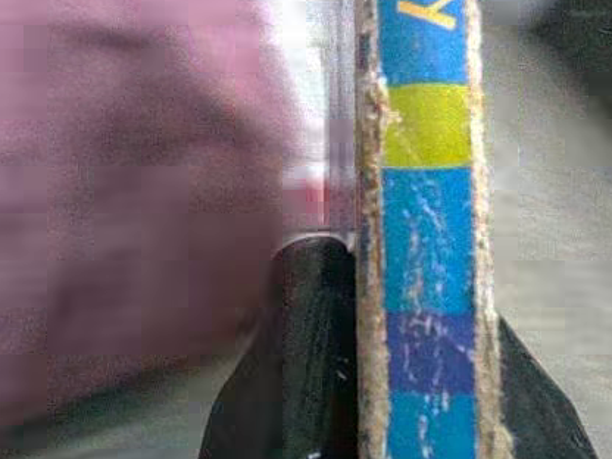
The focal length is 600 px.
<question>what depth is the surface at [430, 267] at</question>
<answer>60 mm.</answer>
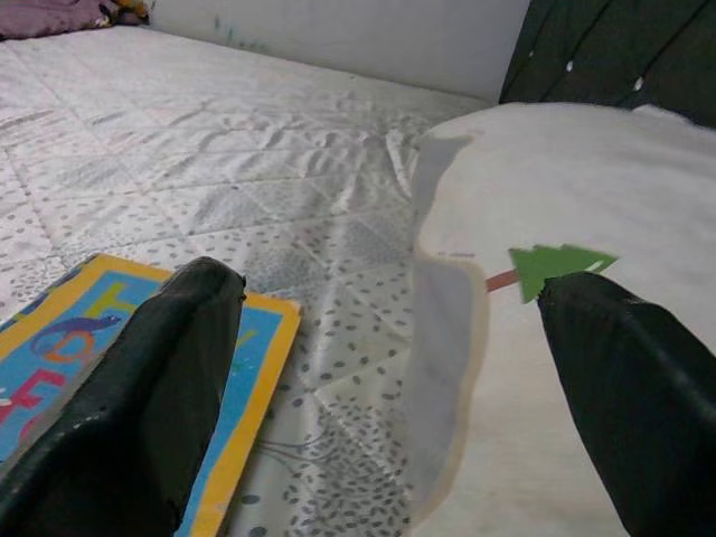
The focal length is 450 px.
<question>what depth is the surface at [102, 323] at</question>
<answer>300 mm.</answer>
